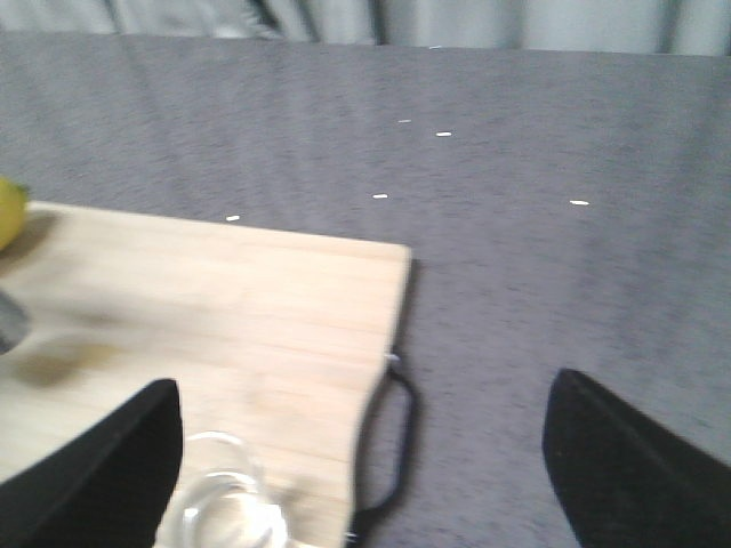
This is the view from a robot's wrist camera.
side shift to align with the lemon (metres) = left 0.242
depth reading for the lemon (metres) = 0.390
